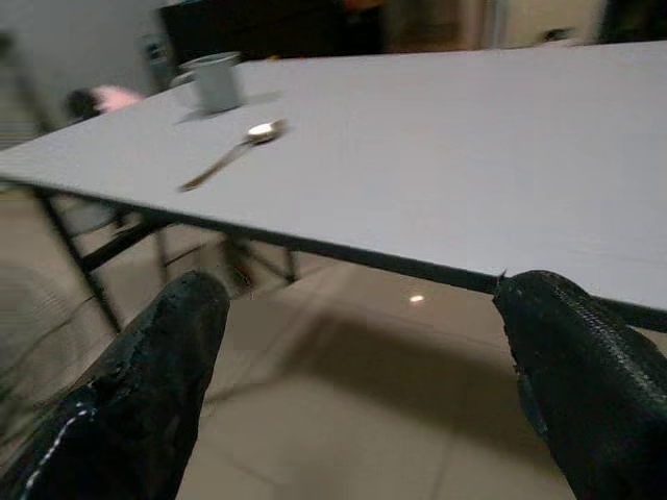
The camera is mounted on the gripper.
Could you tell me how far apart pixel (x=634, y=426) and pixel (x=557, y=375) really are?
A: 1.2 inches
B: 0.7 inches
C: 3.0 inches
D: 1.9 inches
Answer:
B
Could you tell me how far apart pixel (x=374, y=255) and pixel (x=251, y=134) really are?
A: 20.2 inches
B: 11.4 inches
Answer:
B
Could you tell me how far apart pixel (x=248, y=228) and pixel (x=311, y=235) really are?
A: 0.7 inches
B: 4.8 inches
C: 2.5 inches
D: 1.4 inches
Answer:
C
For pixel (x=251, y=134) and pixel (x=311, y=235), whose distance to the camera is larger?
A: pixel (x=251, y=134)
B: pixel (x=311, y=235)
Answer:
A
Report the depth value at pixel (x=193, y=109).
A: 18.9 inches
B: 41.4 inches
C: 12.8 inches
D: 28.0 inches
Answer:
D
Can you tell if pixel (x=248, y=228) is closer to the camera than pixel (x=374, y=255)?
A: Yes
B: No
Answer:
B
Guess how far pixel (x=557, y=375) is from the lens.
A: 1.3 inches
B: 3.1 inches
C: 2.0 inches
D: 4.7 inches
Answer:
B
